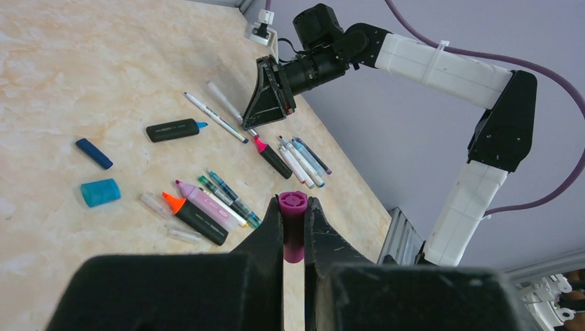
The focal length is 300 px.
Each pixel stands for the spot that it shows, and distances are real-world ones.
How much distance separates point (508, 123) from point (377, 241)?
386 mm

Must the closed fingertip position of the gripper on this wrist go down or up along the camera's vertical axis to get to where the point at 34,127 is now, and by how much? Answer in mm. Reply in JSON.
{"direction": "up", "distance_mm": 59}

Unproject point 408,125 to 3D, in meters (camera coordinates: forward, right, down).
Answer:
(0.780, 0.290, -0.104)

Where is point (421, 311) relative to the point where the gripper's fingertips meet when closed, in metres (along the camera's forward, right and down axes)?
(-0.116, 0.014, -0.003)

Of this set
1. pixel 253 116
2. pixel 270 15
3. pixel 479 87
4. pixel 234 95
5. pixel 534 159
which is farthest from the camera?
pixel 534 159

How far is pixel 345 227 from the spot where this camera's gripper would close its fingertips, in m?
0.506

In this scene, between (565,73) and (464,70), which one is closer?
(464,70)

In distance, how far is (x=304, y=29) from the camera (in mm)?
500

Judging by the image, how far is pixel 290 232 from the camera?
0.125 meters

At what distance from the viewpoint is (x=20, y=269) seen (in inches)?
9.90

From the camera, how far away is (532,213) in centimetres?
72.2

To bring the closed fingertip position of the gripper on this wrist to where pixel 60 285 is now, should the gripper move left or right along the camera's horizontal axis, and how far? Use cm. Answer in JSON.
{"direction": "left", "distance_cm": 2.6}

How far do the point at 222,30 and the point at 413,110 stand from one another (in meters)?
0.506

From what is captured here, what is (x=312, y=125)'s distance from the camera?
2.479ft

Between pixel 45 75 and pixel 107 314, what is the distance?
43.8 centimetres

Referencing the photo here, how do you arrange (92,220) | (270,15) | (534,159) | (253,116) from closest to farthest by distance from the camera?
(92,220)
(270,15)
(253,116)
(534,159)

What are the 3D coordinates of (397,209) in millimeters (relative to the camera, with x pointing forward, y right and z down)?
(863, 291, 127)

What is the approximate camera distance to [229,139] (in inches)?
20.30

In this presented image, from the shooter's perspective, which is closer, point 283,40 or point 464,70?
point 464,70

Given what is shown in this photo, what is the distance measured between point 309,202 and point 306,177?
1.551ft

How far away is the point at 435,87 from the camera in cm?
44.5

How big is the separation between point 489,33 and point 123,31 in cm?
71.8

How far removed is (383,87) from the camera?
77.2cm

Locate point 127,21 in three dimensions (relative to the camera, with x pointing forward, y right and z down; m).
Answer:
(0.486, -0.279, -0.238)

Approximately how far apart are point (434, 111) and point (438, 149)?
0.334 ft

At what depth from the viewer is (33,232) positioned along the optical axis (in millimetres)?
269

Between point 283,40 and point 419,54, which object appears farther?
point 283,40
